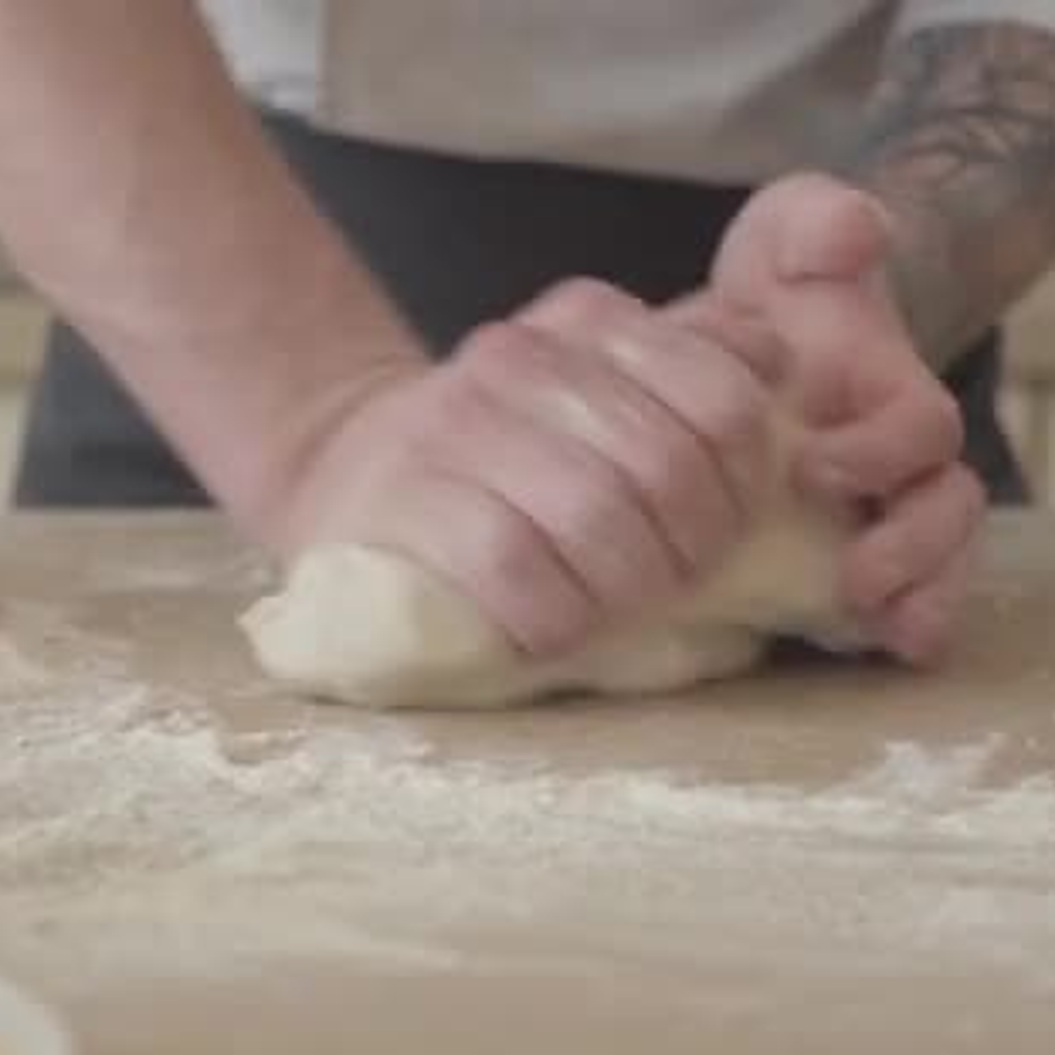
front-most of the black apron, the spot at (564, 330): The spot at (564, 330).
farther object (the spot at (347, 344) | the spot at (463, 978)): The spot at (347, 344).
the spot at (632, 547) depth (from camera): 1.41 metres.
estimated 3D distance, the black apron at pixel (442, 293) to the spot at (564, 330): 0.45 metres.
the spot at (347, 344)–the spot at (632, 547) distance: 0.14 metres.
